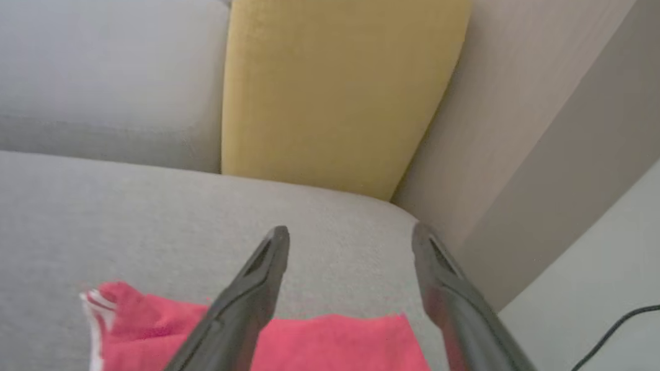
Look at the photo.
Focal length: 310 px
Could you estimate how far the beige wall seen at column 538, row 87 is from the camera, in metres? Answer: 0.344 metres
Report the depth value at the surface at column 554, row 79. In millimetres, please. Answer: 327 millimetres
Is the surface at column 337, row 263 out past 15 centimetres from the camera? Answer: Yes
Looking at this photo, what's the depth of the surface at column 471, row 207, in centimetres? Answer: 41.8 centimetres
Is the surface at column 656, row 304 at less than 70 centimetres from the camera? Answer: Yes
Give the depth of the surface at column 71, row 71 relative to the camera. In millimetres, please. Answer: 483 millimetres
